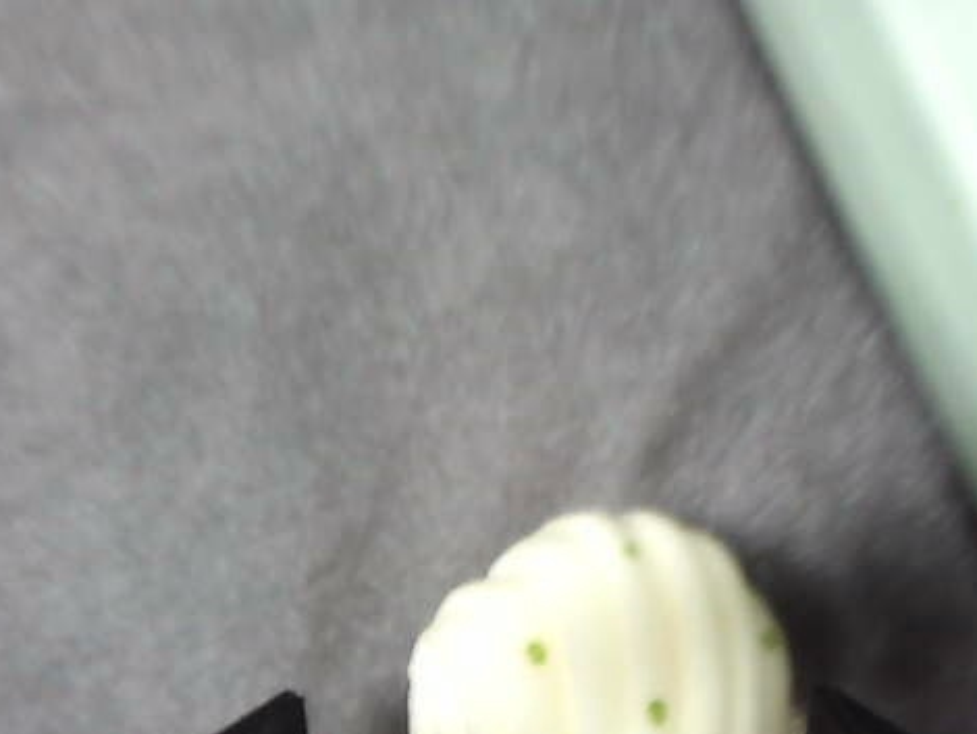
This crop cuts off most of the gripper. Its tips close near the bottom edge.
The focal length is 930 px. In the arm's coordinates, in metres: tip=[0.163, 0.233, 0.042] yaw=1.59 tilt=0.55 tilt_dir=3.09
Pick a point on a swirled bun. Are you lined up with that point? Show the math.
Swirled bun: at (599, 718)
Going straight down, the gripper lands at: (564, 721)
Error right in the image ≈ 0.004 m
Error up in the image ≈ 0.001 m
Image right, in the arm's axes = (cos(yaw), sin(yaw)) = (cos(1.59), sin(1.59)) = (-0.019, 1.000)
Image up, in the arm's axes = (-sin(yaw), cos(yaw)) = (-1.000, -0.019)
Move = error right × image right + error up × image up = 0.004 × (-0.019, 1.000) + 0.001 × (-1.000, -0.019) = (-0.001, 0.004) m
Goal = tip + move = (0.163, 0.233) + (-0.001, 0.004) = (0.162, 0.237) m
Length of the move = √((-0.001)² + 0.004²) = 0.004 m
Lined up (within 0.02 m)? 0.004 < 0.02, so yes
